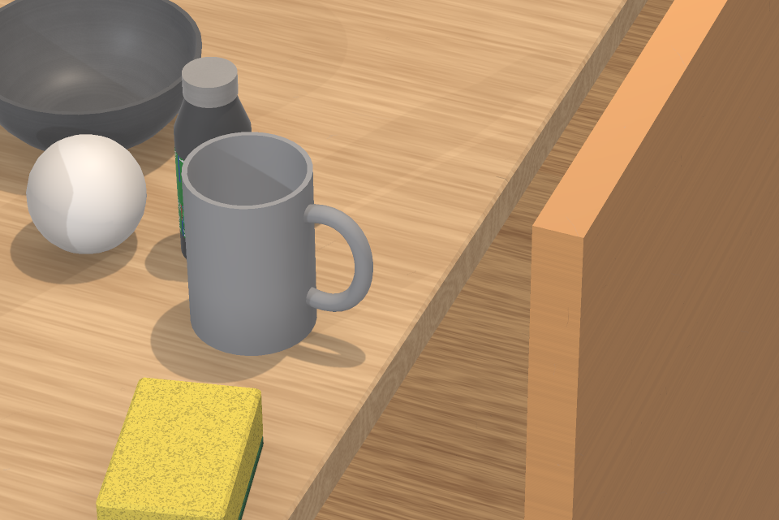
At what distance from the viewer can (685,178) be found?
1.222m

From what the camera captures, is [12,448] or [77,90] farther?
[77,90]

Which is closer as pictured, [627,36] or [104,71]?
[104,71]

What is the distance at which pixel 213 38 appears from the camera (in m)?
1.847

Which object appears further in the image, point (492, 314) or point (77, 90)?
point (492, 314)

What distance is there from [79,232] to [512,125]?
284 mm

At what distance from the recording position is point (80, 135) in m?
1.656

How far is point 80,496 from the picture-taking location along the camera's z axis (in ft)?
4.970

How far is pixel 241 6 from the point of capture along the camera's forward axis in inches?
73.83

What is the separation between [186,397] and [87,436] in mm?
67

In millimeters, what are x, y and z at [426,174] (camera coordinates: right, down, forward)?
(21, -50, 1733)

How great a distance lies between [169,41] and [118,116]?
10.7cm

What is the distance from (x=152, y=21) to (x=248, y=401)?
355mm

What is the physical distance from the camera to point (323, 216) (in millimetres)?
1562

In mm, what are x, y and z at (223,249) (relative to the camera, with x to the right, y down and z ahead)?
(-87, -5, 1562)

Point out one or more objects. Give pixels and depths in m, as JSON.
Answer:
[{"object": "mug", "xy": [260, 244], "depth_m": 1.558}, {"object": "ball", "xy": [86, 194], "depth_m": 1.630}]

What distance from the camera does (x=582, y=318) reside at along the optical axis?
1.118m

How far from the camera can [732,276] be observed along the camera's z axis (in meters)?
1.355
